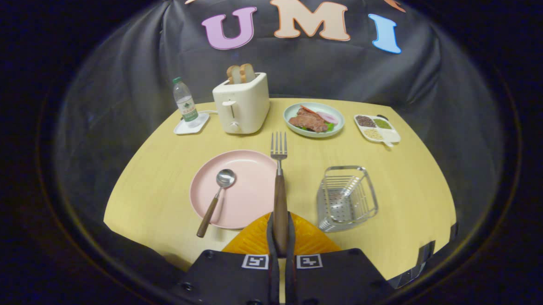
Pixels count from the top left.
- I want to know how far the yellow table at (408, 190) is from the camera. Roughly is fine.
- roughly 26cm
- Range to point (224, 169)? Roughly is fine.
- roughly 35cm
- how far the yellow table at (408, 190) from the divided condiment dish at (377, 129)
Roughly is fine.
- roughly 28cm
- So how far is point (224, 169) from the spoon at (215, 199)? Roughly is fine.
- roughly 10cm
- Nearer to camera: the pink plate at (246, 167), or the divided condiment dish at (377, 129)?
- the pink plate
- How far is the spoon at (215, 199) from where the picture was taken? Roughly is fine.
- roughly 27cm
